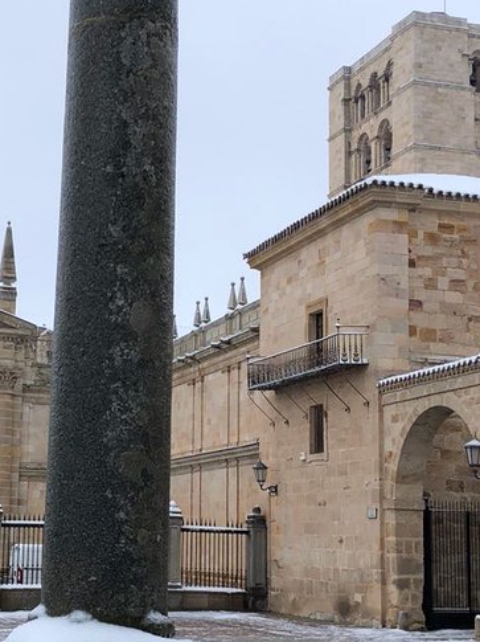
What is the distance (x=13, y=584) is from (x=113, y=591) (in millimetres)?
19355

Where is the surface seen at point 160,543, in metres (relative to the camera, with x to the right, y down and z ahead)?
(-0.25, 0.70, 3.46)

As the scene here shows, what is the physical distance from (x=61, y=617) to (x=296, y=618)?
64.8ft

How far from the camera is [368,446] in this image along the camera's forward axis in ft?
70.0

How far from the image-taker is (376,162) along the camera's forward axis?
58949 millimetres

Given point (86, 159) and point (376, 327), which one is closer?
point (86, 159)

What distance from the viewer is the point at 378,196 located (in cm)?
2176

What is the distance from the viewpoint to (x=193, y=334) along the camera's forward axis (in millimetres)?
38621

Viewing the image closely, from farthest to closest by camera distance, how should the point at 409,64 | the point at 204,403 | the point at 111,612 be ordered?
the point at 409,64 → the point at 204,403 → the point at 111,612

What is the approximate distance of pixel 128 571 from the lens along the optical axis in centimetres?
335

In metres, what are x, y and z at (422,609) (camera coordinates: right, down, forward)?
(3.25, 5.19, 20.28)

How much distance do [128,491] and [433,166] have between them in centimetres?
5235

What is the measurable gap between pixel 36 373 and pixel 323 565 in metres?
23.0

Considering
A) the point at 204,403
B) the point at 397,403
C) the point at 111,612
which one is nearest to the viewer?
the point at 111,612

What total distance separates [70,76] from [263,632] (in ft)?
53.0

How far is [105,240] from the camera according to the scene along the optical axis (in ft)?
11.6

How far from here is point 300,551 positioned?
23.3 metres

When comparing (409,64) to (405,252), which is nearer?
(405,252)

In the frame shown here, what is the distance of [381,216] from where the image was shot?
71.7 feet

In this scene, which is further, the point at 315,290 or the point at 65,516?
the point at 315,290

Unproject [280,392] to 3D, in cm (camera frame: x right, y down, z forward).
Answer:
(88, 159, 2479)

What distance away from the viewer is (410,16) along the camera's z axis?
55.1m

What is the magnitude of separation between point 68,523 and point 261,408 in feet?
81.9
